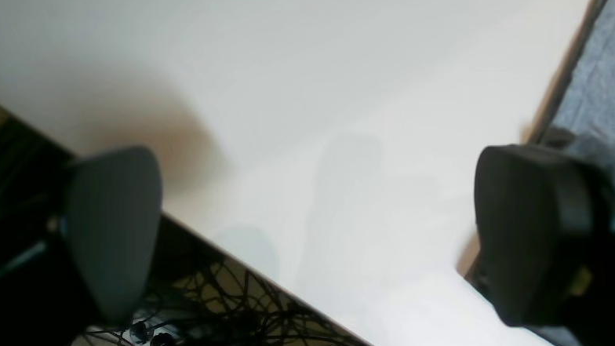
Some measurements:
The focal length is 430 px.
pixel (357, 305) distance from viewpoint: 19.0 centimeters.
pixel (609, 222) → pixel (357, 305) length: 14.2 centimeters.
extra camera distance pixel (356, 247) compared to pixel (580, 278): 13.3 centimeters.
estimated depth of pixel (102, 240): 7.4 centimeters.
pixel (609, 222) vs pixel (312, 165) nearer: Pixel (609, 222).
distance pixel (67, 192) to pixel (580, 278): 8.1 centimeters.
